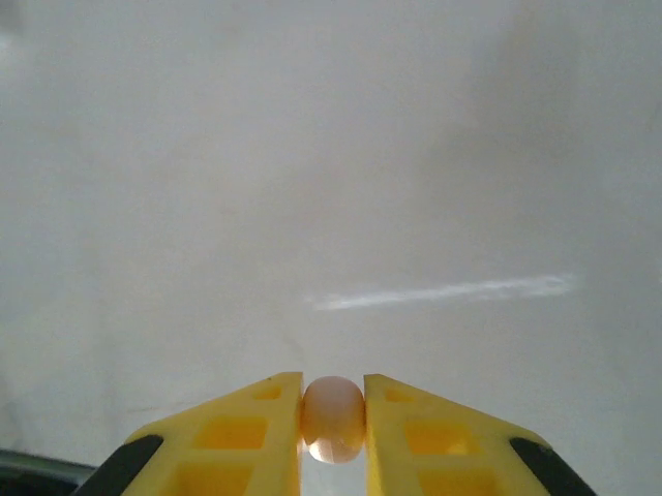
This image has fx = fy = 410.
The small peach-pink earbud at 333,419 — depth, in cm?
7.2 cm
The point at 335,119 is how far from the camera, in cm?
15.3 cm
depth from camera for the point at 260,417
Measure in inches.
2.8 in
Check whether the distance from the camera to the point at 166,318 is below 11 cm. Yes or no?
no
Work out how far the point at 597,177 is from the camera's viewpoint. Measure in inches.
5.0 in
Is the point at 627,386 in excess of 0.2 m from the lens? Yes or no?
no
